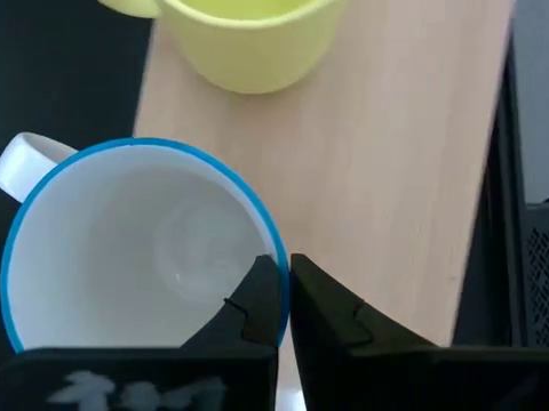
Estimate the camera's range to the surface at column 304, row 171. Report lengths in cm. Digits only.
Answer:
21.5
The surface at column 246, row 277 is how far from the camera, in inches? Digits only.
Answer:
3.4
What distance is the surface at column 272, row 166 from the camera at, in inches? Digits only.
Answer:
8.4
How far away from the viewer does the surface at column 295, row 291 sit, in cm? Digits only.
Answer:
8.8
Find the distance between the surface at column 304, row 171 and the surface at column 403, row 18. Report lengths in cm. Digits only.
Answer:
10.7
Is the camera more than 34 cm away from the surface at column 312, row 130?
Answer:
No.
